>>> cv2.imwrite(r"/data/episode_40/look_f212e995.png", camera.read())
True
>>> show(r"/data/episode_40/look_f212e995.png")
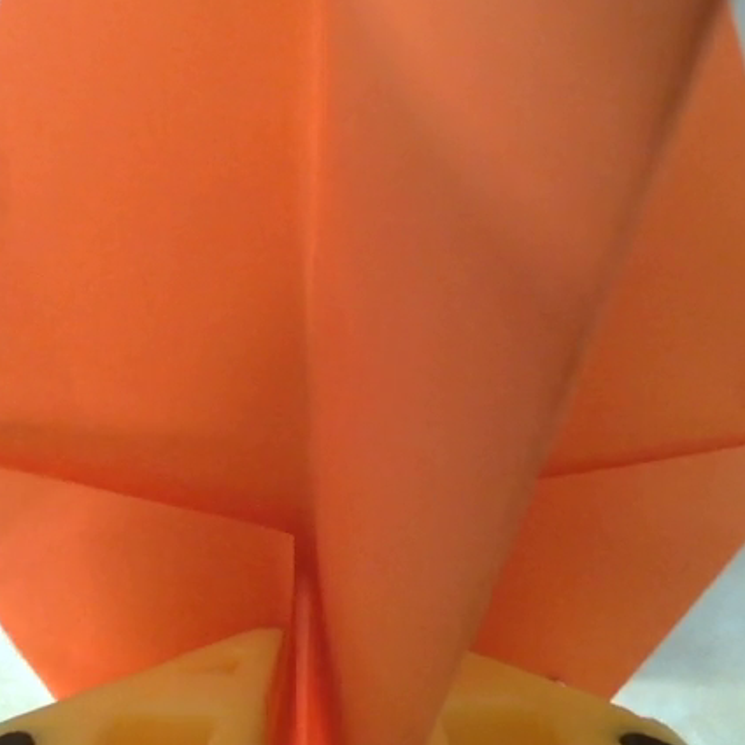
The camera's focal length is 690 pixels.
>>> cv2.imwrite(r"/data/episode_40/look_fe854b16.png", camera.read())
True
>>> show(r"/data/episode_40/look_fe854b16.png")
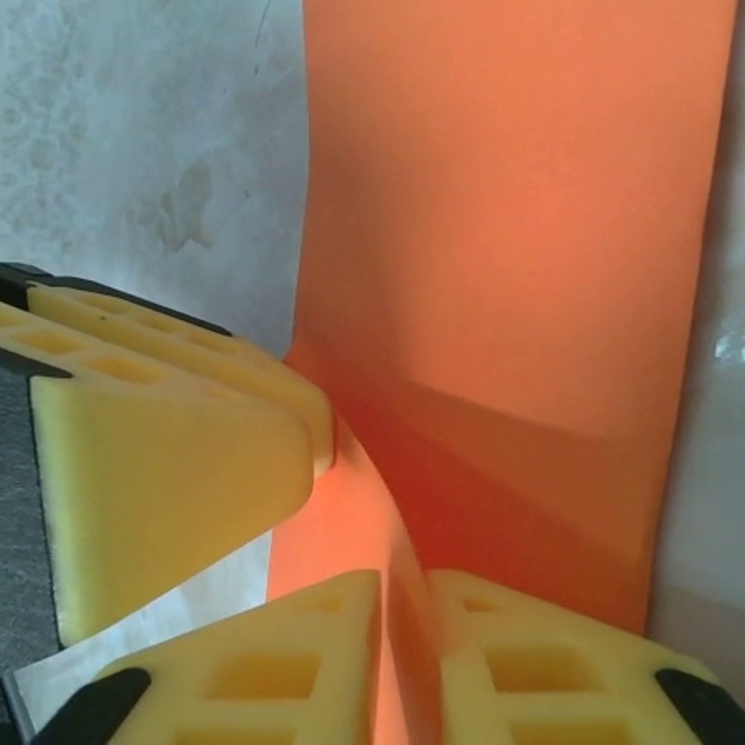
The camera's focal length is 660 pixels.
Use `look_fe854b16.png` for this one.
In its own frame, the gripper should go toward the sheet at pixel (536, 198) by 1.9 centimeters to the right and 5.2 centimeters up.
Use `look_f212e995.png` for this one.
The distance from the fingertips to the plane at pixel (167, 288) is 5.4 centimeters.
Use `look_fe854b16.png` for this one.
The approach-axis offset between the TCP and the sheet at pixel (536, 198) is 2.4 centimeters.
